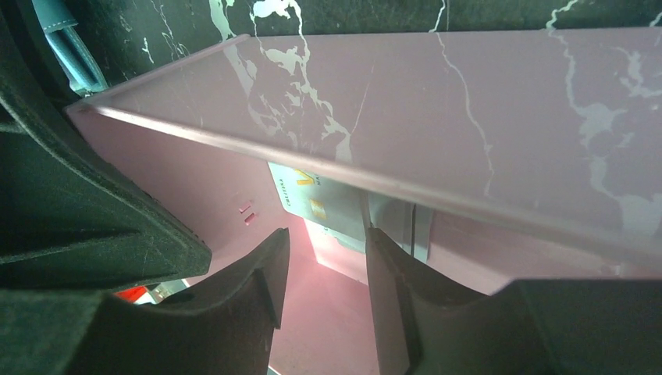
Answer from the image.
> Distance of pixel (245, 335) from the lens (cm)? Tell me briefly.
Estimated at 7 centimetres.
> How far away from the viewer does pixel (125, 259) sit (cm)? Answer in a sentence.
The camera is 12 centimetres from pixel (125, 259).
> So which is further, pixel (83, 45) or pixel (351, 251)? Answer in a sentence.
Pixel (83, 45) lies farther out.
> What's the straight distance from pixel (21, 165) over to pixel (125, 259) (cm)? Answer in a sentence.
It comes to 4 centimetres.
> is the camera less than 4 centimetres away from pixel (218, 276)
No.
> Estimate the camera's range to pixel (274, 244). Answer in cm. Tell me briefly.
Looks like 12 centimetres.
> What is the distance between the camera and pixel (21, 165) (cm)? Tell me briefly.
Approximately 9 centimetres.
